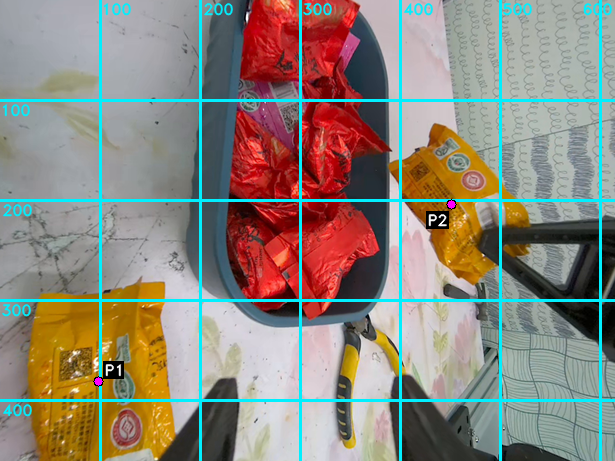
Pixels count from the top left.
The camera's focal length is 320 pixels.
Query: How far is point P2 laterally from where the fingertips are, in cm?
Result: right by 10.2 cm
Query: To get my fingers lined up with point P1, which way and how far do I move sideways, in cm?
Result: left by 10.1 cm
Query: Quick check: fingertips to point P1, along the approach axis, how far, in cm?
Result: 3.8 cm
